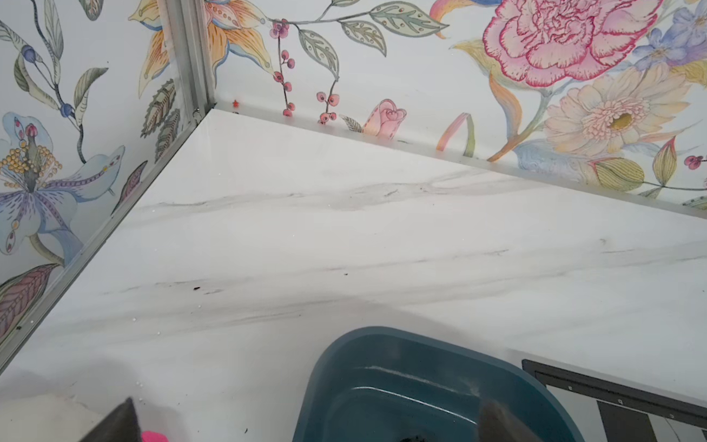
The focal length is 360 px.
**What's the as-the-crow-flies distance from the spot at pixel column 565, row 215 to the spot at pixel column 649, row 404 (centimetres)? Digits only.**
21.0

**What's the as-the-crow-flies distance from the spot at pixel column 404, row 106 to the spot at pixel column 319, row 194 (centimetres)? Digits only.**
18.4

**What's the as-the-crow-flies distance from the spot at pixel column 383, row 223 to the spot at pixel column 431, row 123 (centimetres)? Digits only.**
18.7

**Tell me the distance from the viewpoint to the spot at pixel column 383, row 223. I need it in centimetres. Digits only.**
41.0

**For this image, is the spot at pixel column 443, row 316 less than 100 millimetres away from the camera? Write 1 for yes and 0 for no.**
0

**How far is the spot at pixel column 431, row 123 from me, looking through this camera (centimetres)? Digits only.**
52.2

